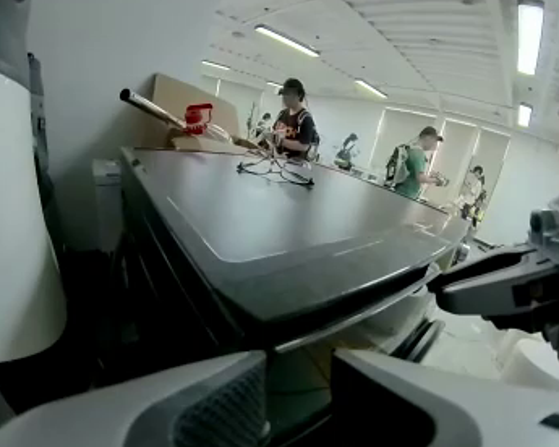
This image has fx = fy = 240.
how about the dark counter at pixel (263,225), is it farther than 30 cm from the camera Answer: No.
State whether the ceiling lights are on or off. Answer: They are on.
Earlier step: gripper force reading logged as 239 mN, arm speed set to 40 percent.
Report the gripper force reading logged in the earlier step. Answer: 239 mN
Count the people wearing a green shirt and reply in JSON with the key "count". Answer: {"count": 1}
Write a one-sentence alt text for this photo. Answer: A wrist-level view of a large grey table with a few items on it, with people standing in a bright white room behind.
